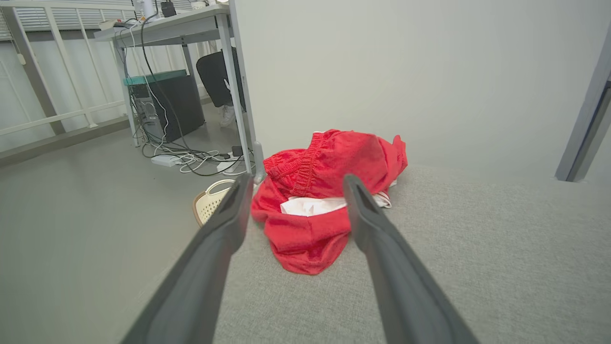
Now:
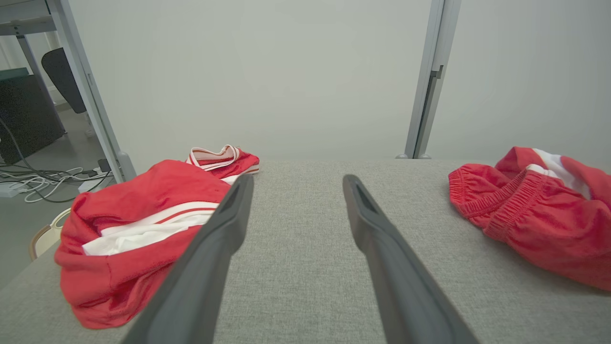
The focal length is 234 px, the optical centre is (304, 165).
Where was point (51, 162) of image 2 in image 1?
[196, 144]
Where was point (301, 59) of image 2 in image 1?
[440, 64]
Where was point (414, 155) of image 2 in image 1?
[568, 179]
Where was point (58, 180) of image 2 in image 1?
[202, 159]
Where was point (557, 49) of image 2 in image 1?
out of view
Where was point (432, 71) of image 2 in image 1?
[608, 82]
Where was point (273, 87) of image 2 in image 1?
[403, 92]
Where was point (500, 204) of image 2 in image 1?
out of view
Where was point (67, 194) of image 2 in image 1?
[209, 170]
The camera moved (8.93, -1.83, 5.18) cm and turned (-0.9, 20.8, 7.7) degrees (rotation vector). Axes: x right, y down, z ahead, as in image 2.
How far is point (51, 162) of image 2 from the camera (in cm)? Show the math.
Same point in image 1: (196, 144)
Lens distortion: too large to triangulate
Depth ≈ 130.8 cm
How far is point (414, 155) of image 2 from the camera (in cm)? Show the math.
Same point in image 1: (568, 179)
Lens distortion: too large to triangulate
Depth ≈ 74.9 cm
